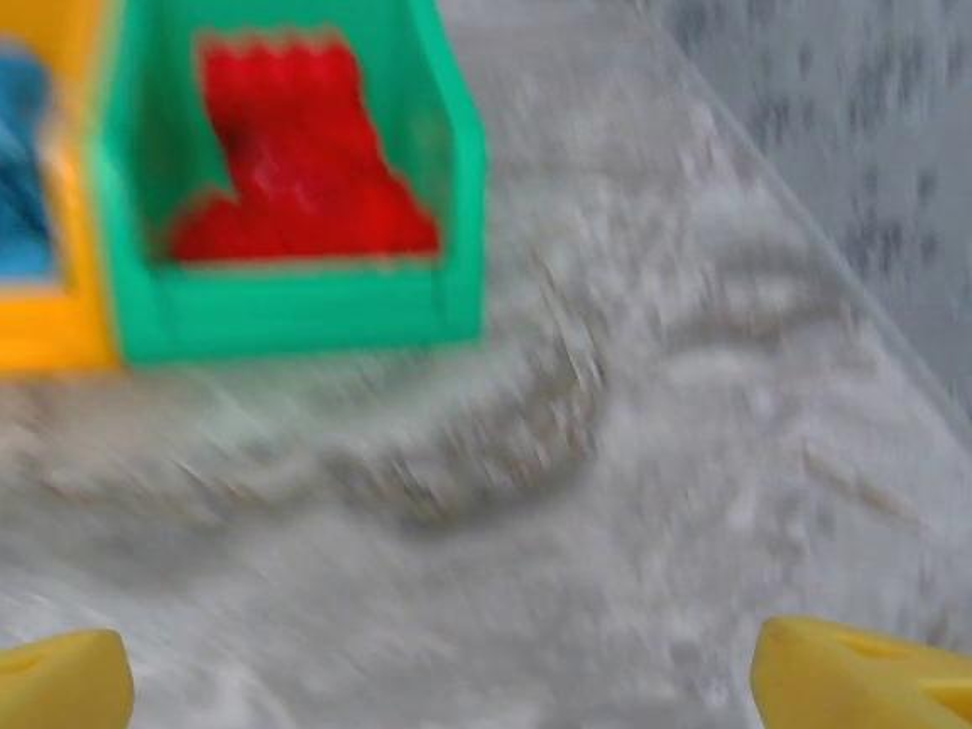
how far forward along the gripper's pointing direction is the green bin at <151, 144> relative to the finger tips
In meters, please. 0.180
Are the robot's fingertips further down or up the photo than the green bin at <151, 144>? down
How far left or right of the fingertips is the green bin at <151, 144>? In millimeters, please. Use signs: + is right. -100
